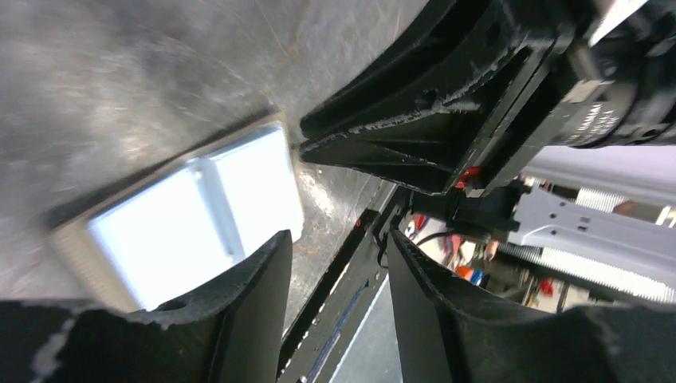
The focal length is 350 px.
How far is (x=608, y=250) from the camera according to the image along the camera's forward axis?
0.354 metres

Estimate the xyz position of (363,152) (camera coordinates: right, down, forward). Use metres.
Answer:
(0.010, -0.021, 0.180)

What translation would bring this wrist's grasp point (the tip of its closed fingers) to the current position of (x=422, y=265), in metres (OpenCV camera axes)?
(0.025, 0.003, -0.049)

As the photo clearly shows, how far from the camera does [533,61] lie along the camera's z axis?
0.111 m

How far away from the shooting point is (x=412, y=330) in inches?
3.75

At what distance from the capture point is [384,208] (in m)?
0.461

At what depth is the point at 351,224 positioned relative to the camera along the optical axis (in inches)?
15.75

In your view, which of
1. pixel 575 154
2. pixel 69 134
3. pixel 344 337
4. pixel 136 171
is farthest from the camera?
pixel 575 154

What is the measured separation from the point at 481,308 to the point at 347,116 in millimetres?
135

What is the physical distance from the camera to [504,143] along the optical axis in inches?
6.04

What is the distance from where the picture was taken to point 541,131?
13.2cm

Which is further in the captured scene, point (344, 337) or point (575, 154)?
point (575, 154)

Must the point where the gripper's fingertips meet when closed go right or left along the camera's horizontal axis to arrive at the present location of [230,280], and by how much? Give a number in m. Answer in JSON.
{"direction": "left", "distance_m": 0.027}

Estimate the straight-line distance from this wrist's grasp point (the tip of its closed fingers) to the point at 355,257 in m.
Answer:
0.285

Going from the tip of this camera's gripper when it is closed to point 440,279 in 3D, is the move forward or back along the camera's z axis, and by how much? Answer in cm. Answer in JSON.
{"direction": "back", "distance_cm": 5.9}

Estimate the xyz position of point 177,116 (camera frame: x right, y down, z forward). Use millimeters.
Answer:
(-98, -45, 202)

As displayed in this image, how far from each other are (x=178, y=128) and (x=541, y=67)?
7.39 inches

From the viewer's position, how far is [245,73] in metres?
0.233

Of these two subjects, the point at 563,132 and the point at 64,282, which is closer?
the point at 563,132

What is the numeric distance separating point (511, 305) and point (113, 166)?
19.5 centimetres

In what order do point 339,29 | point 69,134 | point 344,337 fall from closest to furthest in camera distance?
point 69,134 < point 339,29 < point 344,337

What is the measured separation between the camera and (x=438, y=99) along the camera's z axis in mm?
134

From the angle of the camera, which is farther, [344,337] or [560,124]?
[344,337]

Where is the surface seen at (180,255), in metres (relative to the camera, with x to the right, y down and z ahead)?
(-0.104, 0.040, 0.220)

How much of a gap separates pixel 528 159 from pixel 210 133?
184 millimetres

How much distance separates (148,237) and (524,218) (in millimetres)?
374

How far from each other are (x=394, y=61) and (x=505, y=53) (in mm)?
60
